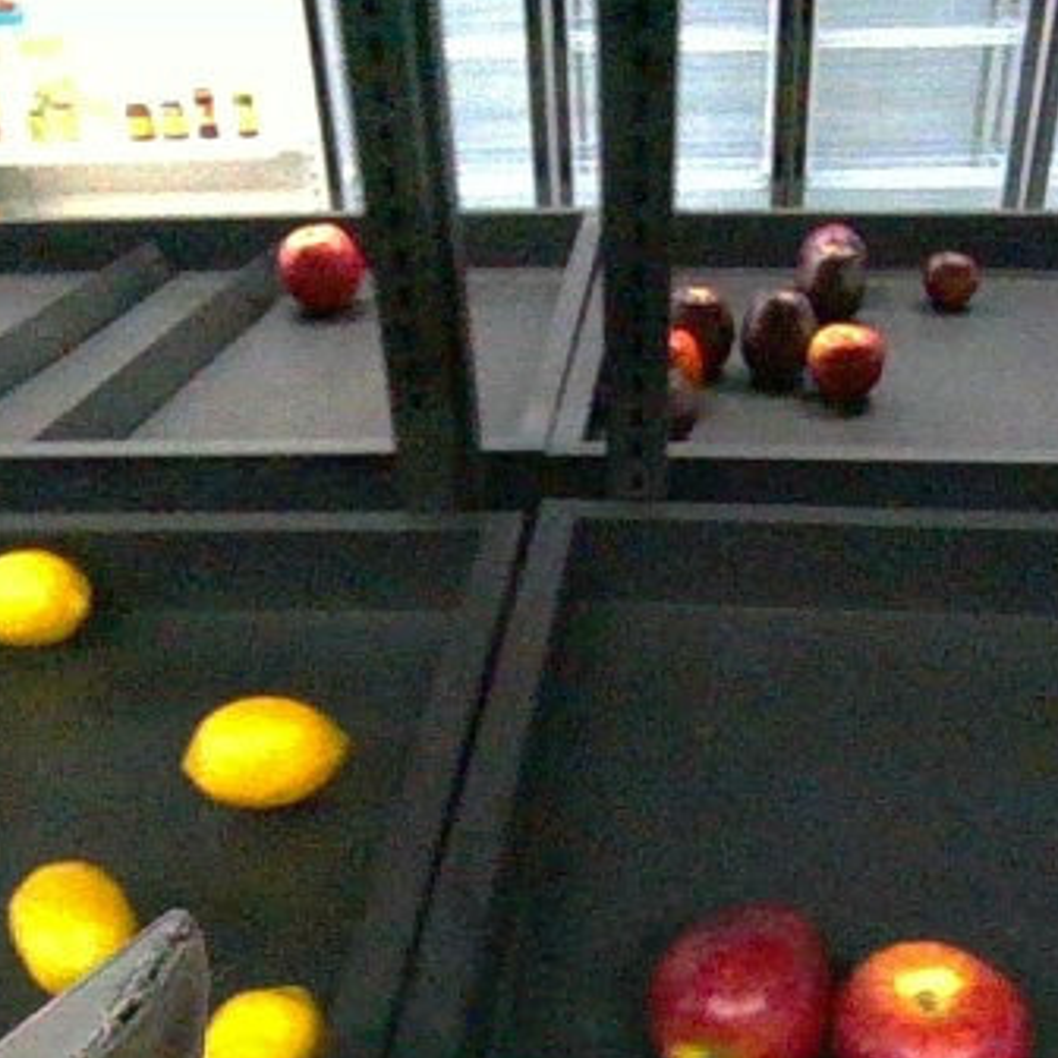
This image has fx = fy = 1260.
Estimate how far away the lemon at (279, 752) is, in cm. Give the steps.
Physical span ≈ 9.0 cm
Opposite edges: (187, 752), (344, 752)
Span in pixels = 344 - 187 = 157 px
Distance = focal length * physical span / span in pixels = 1260 * 9.0 / 157 = 72.2 cm
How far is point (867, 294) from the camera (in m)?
1.472
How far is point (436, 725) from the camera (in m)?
0.680
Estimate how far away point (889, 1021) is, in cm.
53.5
